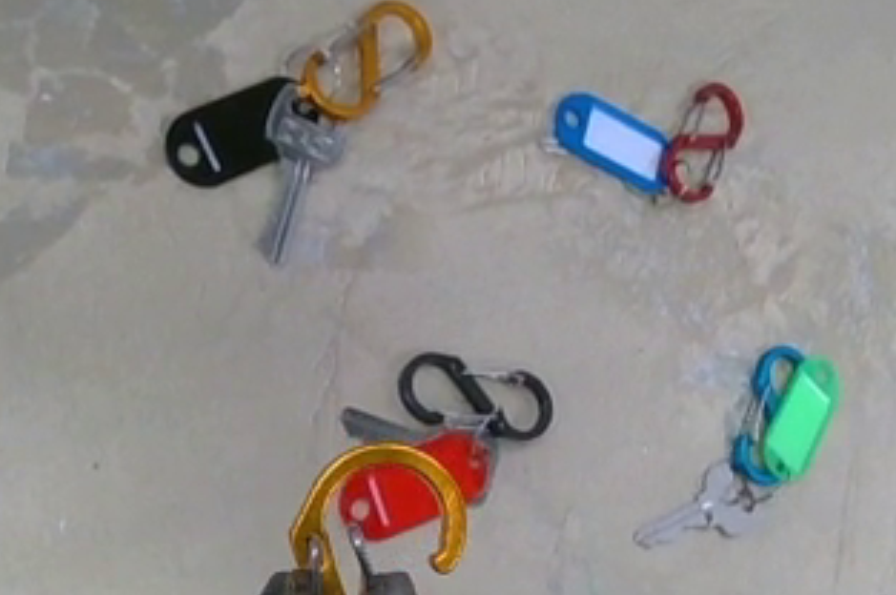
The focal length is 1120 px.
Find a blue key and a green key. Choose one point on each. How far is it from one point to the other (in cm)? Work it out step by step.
Blue key: at (599, 130), depth ≈ 36.9 cm
Green key: at (808, 401), depth ≈ 39.1 cm
Difference across the image ≈ 11.9 cm
Depth difference = 39.1 - 36.9 = 2.2 cm
Total distance = √(difference across the image² + depth difference²) = √(11.9² + 2.2²) = 12.1 cm
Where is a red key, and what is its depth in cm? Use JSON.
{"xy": [387, 502], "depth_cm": 32.6}
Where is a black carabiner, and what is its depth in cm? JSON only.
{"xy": [485, 416], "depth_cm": 33.9}
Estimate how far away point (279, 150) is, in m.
0.321
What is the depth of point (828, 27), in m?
0.427
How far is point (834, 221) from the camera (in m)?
0.418
